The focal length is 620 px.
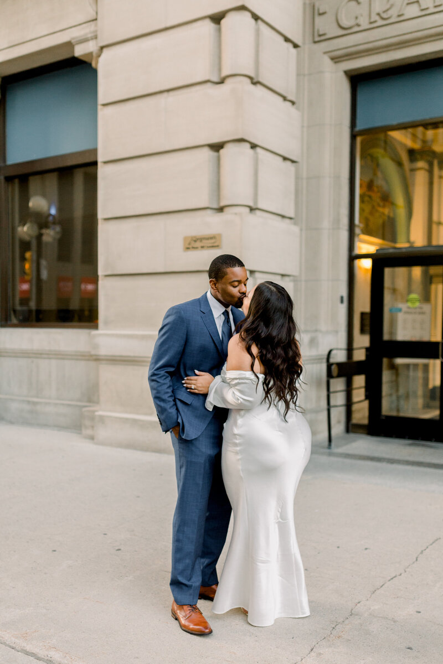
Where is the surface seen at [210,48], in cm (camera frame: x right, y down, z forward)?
(-12, -323, 707)

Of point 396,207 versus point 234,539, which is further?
point 396,207

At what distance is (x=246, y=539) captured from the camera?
3217 mm

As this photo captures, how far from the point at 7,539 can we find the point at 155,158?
4.78 m

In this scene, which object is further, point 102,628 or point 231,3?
point 231,3

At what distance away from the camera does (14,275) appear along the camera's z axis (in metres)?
10.2

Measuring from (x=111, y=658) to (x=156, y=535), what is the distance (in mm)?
1690

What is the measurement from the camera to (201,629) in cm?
314

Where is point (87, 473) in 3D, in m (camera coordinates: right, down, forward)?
(-1.38, 1.46, 6.40)

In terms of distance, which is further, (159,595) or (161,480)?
(161,480)

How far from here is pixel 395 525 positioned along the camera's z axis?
15.9ft

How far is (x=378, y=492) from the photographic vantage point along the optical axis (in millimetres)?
5793

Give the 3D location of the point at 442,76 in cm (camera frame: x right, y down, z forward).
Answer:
(281, -325, 790)

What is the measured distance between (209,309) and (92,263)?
6.12 m

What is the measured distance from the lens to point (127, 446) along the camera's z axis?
7.62m

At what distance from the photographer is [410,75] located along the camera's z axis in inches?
319

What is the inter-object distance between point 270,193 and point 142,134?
1.74 metres

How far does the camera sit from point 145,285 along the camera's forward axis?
768 centimetres

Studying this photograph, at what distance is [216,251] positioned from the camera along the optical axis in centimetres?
709

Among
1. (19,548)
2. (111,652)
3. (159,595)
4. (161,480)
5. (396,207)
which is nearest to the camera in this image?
(111,652)

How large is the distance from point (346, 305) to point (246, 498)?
5.87 meters

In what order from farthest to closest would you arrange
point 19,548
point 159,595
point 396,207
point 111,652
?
point 396,207
point 19,548
point 159,595
point 111,652

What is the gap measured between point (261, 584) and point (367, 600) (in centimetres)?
82
